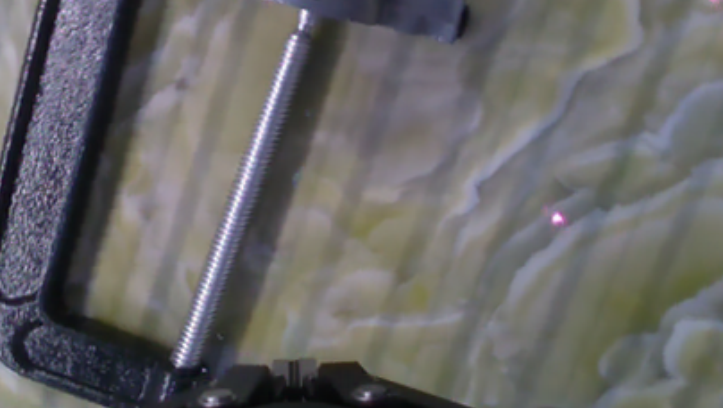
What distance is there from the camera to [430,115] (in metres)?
0.400

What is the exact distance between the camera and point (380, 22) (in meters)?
0.345

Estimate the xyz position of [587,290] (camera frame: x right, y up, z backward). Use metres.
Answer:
(0.113, -0.043, -0.417)

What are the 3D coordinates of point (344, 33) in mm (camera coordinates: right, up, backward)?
(-8, 84, -393)

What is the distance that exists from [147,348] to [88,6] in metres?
0.179

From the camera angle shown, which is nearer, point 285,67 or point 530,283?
point 285,67

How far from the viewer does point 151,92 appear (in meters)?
0.400

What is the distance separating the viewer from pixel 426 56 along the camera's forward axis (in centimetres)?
39.5

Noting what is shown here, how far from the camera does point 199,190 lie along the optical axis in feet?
1.344

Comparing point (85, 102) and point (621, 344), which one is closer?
point (85, 102)

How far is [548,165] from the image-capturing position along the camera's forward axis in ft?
1.326

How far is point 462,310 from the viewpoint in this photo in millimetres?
420

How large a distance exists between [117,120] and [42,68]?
0.144 feet

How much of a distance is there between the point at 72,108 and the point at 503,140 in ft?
0.700

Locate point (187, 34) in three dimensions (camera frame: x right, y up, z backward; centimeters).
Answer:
(-8.7, 8.4, -39.5)

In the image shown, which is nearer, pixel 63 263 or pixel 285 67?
pixel 285 67

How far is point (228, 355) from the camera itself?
427 mm

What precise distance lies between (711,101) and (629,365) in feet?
0.450

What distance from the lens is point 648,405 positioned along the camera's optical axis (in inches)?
16.88

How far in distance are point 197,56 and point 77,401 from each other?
0.195 meters

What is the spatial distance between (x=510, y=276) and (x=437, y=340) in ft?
0.164
